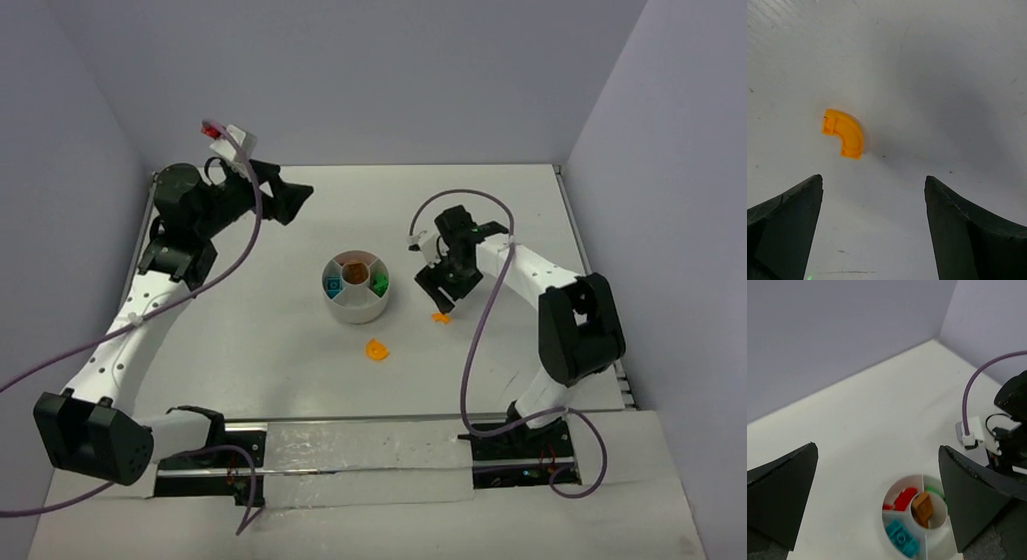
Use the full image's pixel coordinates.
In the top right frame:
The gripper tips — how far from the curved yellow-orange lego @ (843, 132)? 4.9 centimetres
